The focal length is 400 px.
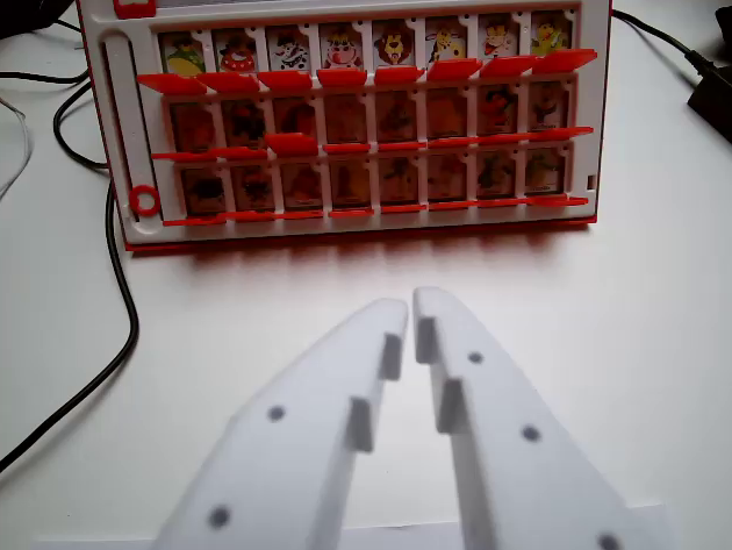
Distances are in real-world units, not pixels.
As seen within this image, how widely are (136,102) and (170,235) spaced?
82 mm

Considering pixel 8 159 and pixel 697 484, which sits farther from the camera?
pixel 8 159

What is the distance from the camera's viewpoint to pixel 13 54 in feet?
1.322

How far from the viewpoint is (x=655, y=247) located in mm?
263

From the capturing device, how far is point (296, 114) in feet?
0.820

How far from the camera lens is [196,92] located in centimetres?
23.7

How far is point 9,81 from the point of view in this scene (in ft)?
1.265

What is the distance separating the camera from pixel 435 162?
0.851ft

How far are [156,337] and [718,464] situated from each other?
0.306 meters

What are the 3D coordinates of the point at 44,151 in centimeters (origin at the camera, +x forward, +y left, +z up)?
(33.1, 26.5, 10.2)

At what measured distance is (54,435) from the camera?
0.706 feet

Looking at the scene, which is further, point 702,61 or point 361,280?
point 702,61

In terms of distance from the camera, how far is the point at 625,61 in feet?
1.225

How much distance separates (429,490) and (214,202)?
210mm

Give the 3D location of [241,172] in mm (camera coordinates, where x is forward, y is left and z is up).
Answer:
(260, 81, 67)

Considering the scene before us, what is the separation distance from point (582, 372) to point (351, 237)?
0.526 feet

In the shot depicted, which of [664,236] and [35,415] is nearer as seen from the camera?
[35,415]
